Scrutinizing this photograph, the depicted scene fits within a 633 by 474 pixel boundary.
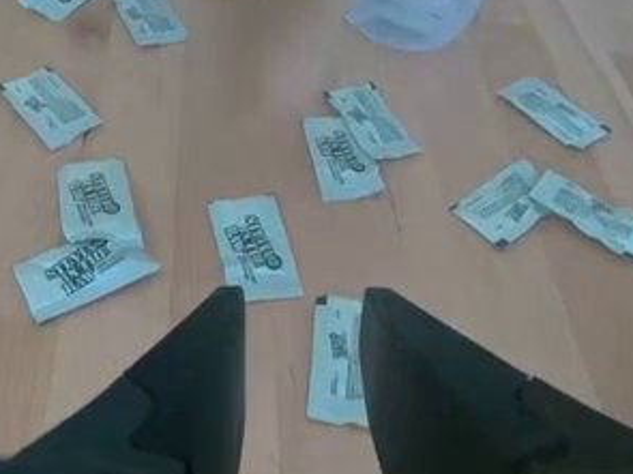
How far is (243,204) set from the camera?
357 millimetres

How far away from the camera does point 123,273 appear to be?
31.6 centimetres

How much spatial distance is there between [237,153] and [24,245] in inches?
4.82

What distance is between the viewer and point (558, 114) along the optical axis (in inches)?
17.21

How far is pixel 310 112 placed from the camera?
1.340 ft

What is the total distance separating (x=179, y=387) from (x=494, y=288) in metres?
0.295

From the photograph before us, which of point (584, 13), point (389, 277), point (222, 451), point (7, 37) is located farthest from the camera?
point (584, 13)

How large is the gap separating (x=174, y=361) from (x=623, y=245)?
1.125 feet

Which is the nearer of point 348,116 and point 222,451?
point 222,451

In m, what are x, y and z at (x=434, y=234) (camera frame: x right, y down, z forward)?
(0.058, -0.001, 0.364)

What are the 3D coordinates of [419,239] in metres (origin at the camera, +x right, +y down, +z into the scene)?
(0.050, 0.001, 0.360)

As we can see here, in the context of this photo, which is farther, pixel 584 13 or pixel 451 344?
pixel 584 13

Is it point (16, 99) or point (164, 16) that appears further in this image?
point (164, 16)

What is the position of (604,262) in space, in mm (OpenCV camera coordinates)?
(142, 13, 369)

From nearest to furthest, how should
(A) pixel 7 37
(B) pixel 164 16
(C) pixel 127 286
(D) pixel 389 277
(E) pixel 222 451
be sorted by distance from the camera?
(E) pixel 222 451
(C) pixel 127 286
(D) pixel 389 277
(A) pixel 7 37
(B) pixel 164 16

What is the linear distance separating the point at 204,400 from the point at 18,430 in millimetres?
233

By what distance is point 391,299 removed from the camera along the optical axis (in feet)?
0.338

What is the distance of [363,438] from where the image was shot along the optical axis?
11.39 inches

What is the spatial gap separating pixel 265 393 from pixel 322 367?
0.092ft

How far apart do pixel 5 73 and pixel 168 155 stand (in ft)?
0.387

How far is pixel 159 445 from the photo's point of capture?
2.35 inches

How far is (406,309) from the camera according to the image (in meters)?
0.099

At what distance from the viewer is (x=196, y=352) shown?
3.12 inches
